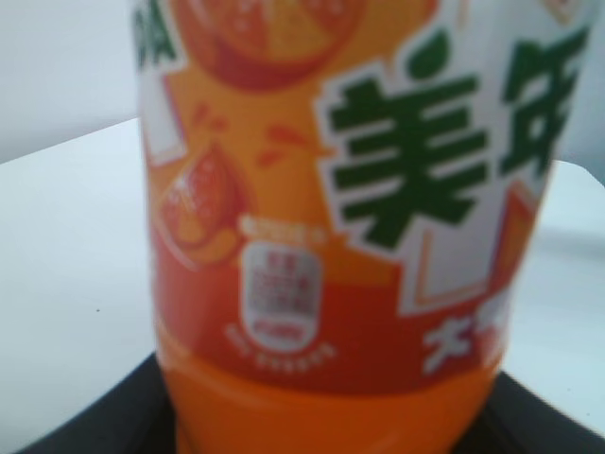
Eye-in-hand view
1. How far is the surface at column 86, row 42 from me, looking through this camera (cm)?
58.3 cm.
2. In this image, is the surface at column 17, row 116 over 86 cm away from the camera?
No.
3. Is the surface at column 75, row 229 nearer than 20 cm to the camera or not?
No.
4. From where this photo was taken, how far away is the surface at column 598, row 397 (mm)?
202 mm.
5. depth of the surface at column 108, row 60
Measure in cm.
61.9 cm.
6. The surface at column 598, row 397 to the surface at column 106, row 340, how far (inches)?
8.5 in.
